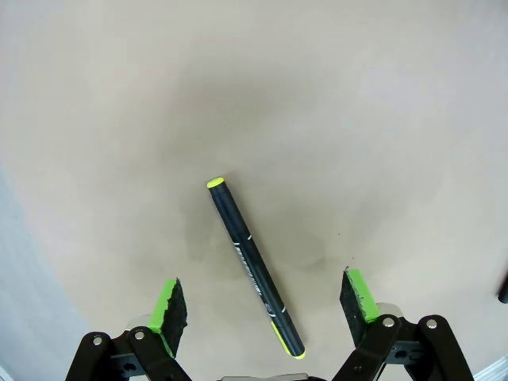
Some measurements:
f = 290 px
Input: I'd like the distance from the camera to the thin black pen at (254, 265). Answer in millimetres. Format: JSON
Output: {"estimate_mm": 153}
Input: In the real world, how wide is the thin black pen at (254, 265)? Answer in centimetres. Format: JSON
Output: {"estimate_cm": 1.1}
